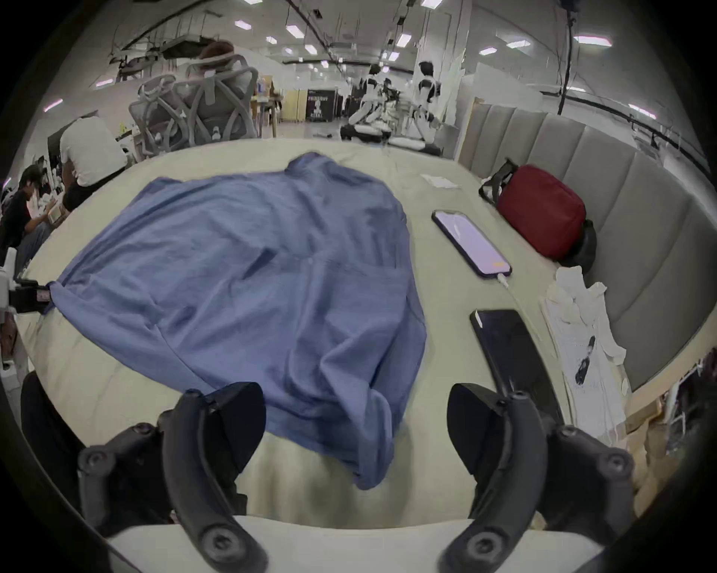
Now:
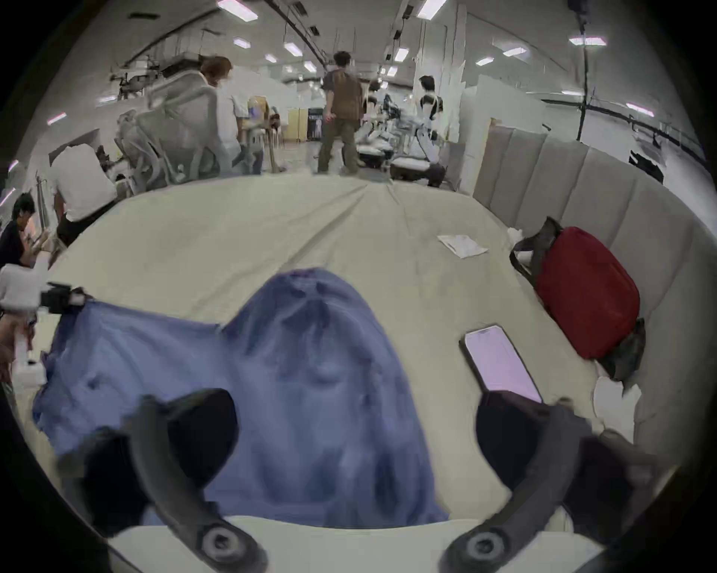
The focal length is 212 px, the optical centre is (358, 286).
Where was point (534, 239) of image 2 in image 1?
[496, 176]
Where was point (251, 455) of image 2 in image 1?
[283, 249]
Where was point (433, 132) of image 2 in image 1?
[429, 114]
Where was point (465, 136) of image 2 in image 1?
[461, 120]
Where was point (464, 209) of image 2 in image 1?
[446, 166]
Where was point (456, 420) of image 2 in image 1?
[430, 249]
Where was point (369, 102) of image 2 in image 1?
[368, 84]
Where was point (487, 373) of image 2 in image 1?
[451, 231]
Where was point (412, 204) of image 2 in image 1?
[402, 159]
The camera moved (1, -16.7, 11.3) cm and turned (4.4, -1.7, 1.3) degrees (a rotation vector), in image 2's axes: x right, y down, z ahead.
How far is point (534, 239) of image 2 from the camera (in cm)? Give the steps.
Same point in image 1: (496, 176)
Lens distortion: too large to triangulate
Depth by eye: about 31.9 cm
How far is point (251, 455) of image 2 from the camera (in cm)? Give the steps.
Same point in image 1: (283, 249)
Lens distortion: too large to triangulate
Depth by eye: about 12.7 cm
